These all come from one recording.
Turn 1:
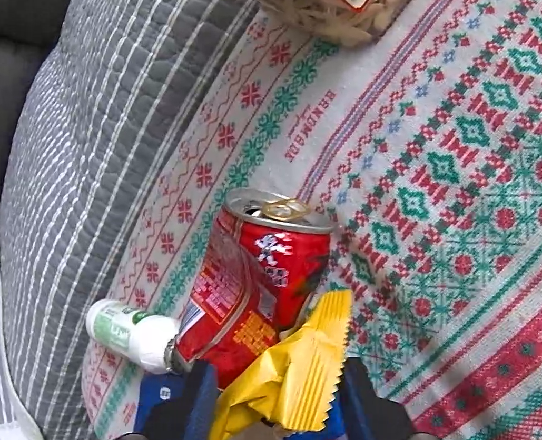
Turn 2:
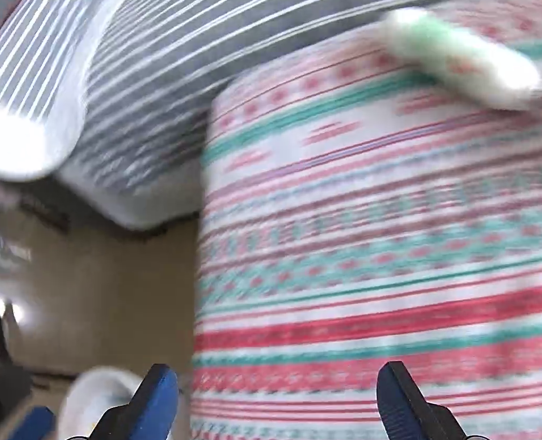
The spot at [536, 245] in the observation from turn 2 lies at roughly sixteen centimetres from the camera.
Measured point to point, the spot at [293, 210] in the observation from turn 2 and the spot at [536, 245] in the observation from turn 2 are sixteen centimetres apart.
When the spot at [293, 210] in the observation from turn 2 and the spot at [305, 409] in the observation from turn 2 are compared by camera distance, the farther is the spot at [293, 210] in the observation from turn 2.
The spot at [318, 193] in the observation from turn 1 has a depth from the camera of seventeen centimetres.
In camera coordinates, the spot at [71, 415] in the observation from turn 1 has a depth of forty-three centimetres.
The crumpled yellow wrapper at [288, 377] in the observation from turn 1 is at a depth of ten centimetres.
